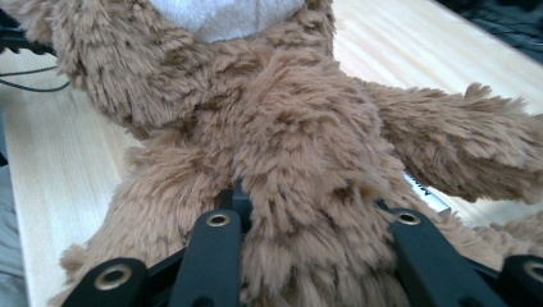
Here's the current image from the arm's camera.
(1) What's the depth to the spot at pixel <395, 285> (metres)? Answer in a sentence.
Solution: Measured from the camera, the spot at pixel <395, 285> is 0.065 metres away.
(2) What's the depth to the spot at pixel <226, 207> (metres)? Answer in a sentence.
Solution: Measured from the camera, the spot at pixel <226, 207> is 0.082 metres away.
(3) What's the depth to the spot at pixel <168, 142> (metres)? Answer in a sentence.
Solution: Measured from the camera, the spot at pixel <168, 142> is 0.120 metres away.
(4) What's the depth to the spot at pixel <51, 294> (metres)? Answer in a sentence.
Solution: Measured from the camera, the spot at pixel <51, 294> is 0.198 metres away.
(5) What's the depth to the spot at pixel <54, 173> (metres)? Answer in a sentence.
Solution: Measured from the camera, the spot at pixel <54, 173> is 0.252 metres away.
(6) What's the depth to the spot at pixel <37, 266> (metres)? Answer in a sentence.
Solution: Measured from the camera, the spot at pixel <37, 266> is 0.208 metres away.
